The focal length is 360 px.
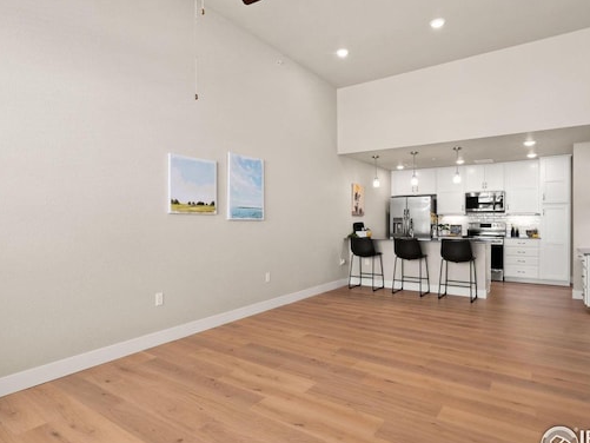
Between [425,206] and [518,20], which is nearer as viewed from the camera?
[518,20]

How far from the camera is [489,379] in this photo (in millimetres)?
2509

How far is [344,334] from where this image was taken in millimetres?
3693

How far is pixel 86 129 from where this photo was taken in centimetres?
301

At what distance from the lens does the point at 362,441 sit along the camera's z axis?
183 cm

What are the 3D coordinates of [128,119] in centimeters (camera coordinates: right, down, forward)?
(-148, -91, 331)

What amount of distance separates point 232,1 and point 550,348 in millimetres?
4671

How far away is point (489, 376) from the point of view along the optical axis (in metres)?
2.57

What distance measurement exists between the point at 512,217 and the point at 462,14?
178 inches

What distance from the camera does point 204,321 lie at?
3.92m

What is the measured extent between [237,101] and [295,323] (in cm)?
273

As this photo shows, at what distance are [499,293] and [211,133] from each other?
199 inches

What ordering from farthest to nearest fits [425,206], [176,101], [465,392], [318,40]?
1. [425,206]
2. [318,40]
3. [176,101]
4. [465,392]

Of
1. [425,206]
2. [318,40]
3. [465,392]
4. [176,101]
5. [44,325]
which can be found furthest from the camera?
[425,206]

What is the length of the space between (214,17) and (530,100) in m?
4.09

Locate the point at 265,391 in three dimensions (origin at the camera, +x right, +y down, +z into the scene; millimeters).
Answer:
(-200, 1176, 2442)

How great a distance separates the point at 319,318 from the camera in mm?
4313

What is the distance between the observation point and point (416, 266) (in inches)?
237

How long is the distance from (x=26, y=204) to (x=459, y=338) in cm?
387

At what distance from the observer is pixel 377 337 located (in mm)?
3546

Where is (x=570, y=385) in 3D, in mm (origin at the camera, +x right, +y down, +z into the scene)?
(1915, 1142, 2378)

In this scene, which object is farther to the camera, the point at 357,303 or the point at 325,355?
the point at 357,303

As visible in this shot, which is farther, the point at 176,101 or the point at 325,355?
the point at 176,101
